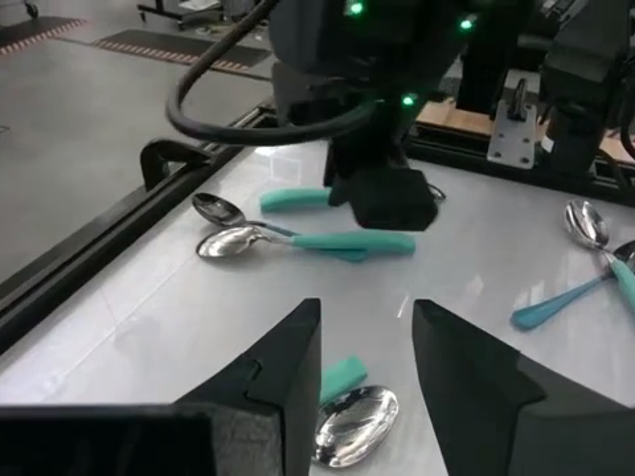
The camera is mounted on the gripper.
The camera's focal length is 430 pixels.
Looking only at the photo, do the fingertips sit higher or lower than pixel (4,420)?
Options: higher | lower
higher
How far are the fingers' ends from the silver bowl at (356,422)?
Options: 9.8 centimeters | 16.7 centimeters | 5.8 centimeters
16.7 centimeters
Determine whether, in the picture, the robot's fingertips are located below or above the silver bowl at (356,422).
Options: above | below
above
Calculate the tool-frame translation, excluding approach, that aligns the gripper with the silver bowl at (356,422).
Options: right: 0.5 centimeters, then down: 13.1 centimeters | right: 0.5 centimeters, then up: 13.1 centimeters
right: 0.5 centimeters, then down: 13.1 centimeters
